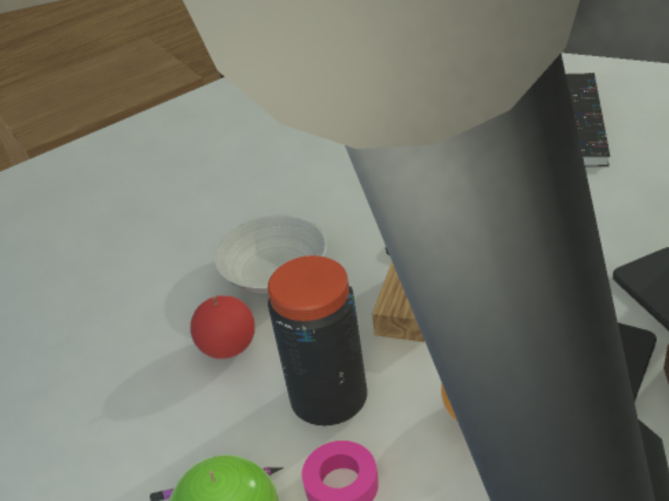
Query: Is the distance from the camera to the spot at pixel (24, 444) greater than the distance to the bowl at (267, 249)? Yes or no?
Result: no
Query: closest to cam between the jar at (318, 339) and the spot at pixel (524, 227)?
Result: spot at pixel (524, 227)
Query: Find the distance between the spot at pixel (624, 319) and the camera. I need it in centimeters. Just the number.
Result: 81.5
